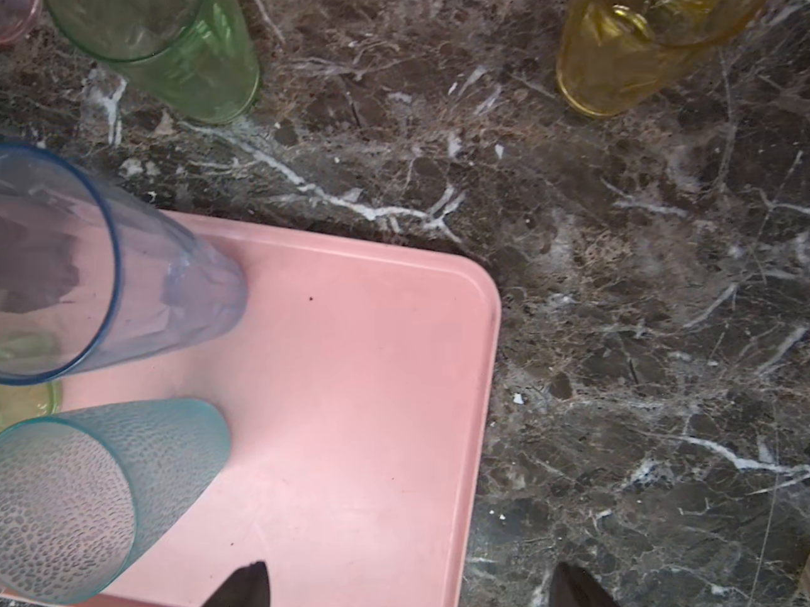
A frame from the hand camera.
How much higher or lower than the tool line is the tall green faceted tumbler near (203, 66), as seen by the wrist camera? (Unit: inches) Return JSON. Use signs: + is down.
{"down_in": -4.4}
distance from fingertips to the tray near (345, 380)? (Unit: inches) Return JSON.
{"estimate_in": 8.1}
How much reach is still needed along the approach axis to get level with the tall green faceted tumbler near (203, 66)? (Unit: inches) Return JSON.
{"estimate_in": 8.0}
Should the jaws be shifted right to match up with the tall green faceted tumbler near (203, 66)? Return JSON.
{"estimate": false}
